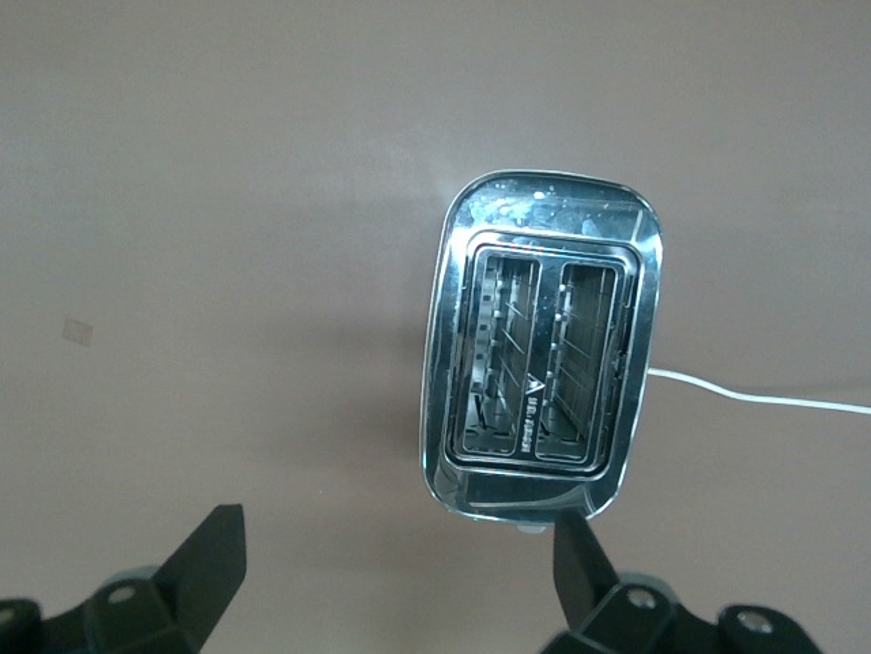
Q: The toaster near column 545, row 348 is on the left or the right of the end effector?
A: right
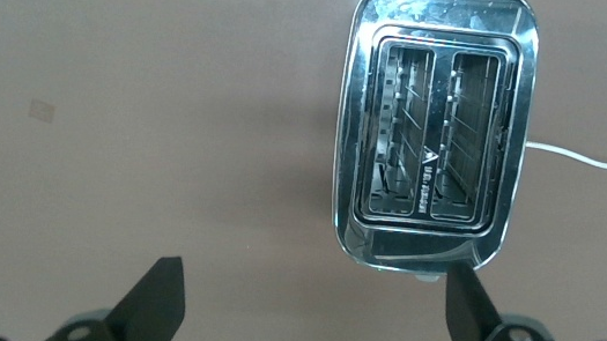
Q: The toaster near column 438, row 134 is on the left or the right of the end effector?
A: right
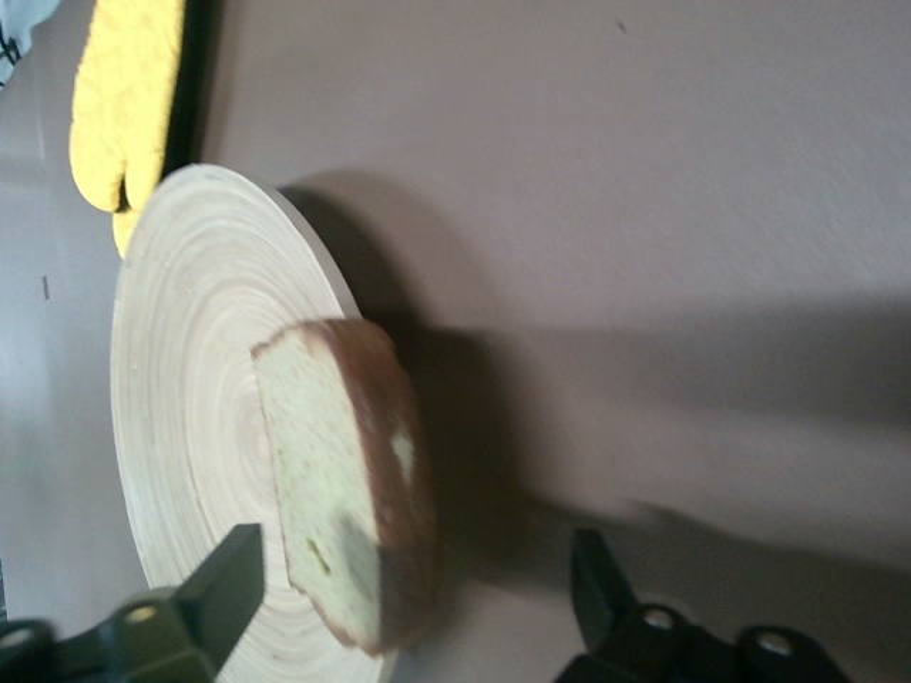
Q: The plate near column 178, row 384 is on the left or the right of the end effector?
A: left
